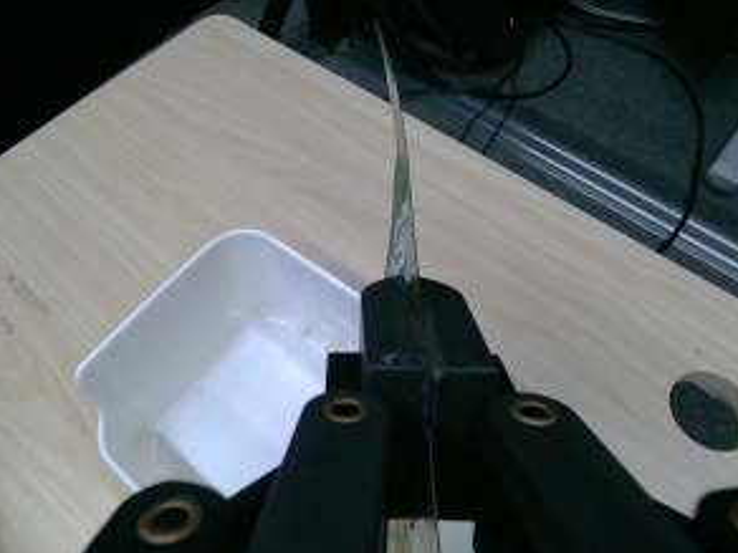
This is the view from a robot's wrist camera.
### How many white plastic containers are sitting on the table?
One

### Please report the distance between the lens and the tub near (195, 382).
Roughly 34.5 cm

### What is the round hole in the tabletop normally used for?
It is normally used for passing cables through the desk.

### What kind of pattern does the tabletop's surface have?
It has a pale wood-grain pattern.

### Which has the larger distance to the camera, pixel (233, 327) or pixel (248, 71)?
Pixel (248, 71)

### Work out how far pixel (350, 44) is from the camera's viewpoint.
Roughly 148.1 cm

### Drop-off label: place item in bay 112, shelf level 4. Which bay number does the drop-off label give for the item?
Bay 112

